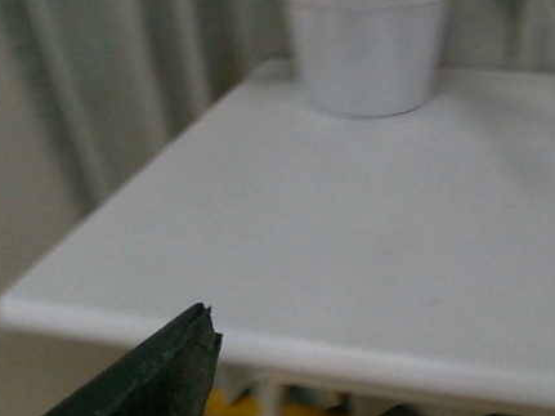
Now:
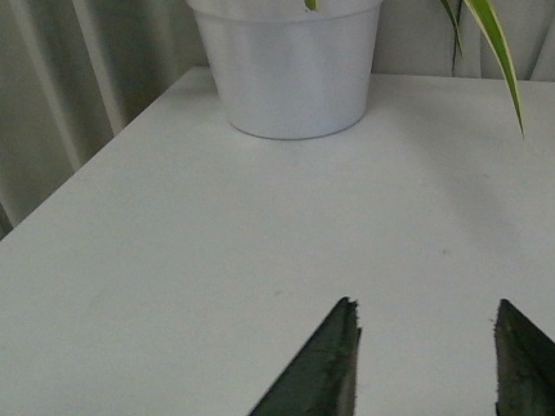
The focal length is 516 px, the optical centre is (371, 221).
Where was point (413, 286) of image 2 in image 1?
[480, 233]
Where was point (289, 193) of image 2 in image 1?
[365, 159]
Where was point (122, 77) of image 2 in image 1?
[211, 64]
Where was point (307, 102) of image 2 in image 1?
[381, 83]
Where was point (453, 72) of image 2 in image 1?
[510, 65]
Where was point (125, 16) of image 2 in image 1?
[216, 9]
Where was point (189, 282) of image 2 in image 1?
[285, 222]
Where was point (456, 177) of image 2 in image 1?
[515, 151]
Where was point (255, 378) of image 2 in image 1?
[347, 292]
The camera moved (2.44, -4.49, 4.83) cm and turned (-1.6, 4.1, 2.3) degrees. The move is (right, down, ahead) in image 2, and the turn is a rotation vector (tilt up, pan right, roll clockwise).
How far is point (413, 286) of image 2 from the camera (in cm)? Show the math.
Match in image 1: (480, 233)
Lens distortion: small
Corrected for the turn = (480, 233) rotated by (1.6, -4.1, -2.3) degrees = (442, 215)
Disparity in y = 215 - 286 = -71 px
Pixels from centre = 215 - 221 = -6 px
Depth = (focal length * move down - pixels from centre * move ahead) / disparity = (516 * (-4.49) - (-6) * 4.83) / (-71) = (-2316.84 - (-28.98)) / (-71) = -2287.86 / (-71) = 32.2 cm
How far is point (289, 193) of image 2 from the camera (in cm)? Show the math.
Match in image 1: (365, 159)
Lens distortion: small
Corrected for the turn = (365, 159) rotated by (1.6, -4.1, -2.3) degrees = (325, 145)
Disparity in y = 145 - 193 = -48 px
Pixels from centre = 145 - 221 = -76 px
Depth = (focal length * move down - pixels from centre * move ahead) / disparity = (516 * (-4.49) - (-76) * 4.83) / (-48) = (-2316.84 - (-367.08)) / (-48) = -1949.76 / (-48) = 40.6 cm
